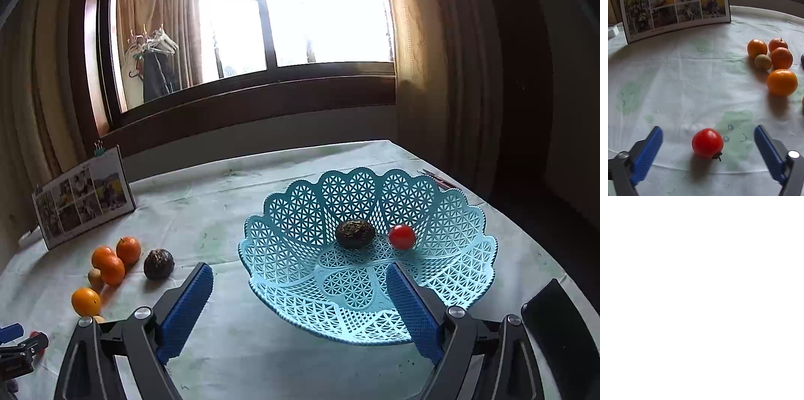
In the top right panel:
the red tomato at (707, 143) aperture needed (cm):
2.9
camera-to-photo calendar at (674, 8) distance (cm):
29.4
